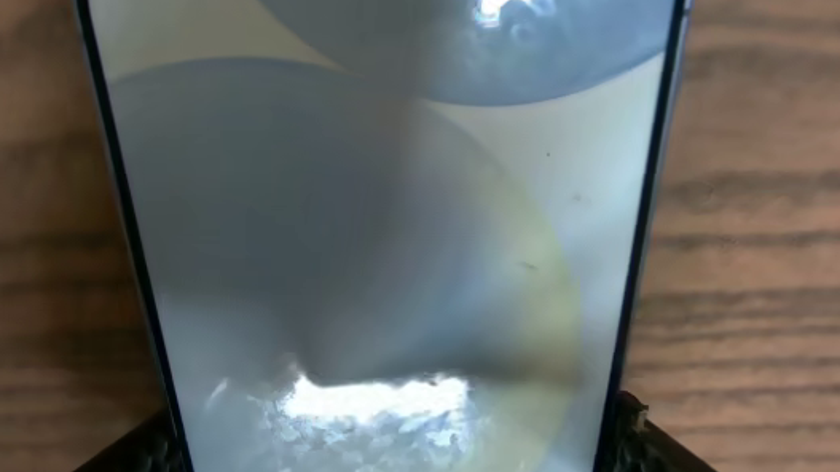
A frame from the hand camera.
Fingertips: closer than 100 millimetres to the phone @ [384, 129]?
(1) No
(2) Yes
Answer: (2) Yes
